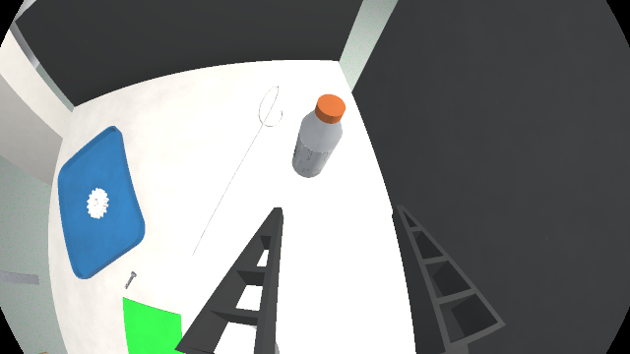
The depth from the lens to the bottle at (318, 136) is 22.7 centimetres.
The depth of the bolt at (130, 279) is 20.4 centimetres.
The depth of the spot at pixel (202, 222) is 27.1 centimetres.
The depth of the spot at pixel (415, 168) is 38.4 centimetres.
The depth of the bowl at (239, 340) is 21.7 centimetres.
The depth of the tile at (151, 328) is 18.8 centimetres.
